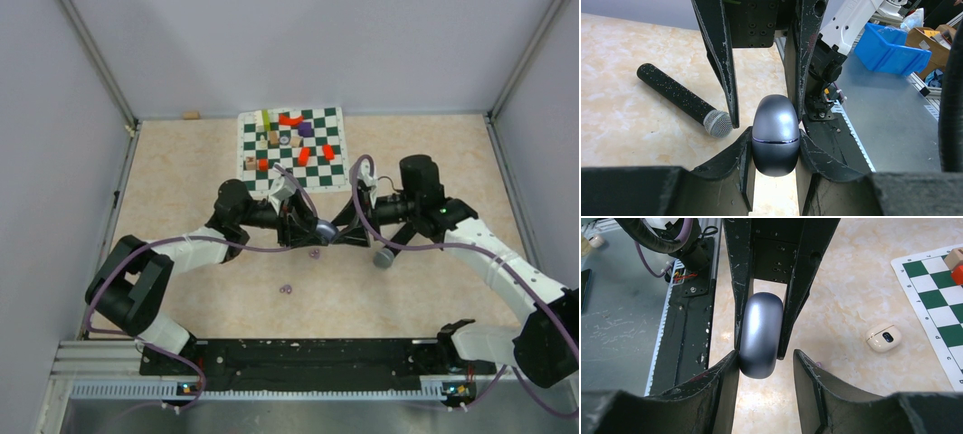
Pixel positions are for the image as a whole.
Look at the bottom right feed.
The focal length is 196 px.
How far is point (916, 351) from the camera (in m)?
0.326
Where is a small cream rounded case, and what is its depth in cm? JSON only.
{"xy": [884, 338], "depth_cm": 32.3}
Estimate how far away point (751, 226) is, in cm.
12.3
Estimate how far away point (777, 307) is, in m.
0.131
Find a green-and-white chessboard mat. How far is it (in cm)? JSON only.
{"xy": [937, 299], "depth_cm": 35.5}
